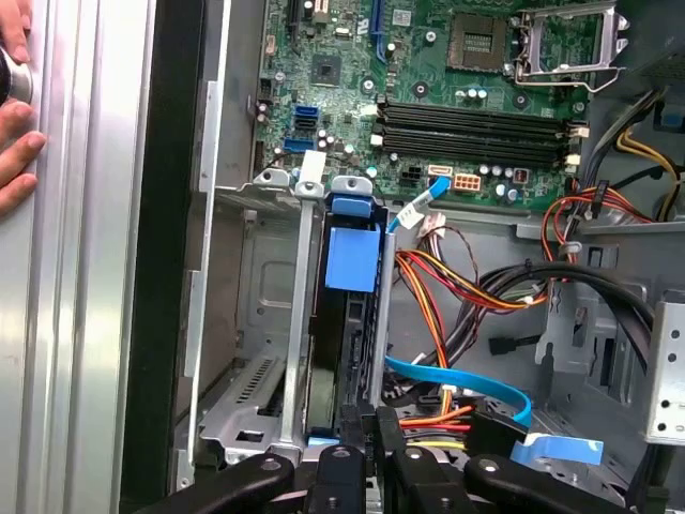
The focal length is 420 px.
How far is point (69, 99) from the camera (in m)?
0.336
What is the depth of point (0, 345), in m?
0.347
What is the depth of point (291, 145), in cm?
31.5
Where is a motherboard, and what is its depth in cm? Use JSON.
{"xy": [400, 88], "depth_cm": 31.5}
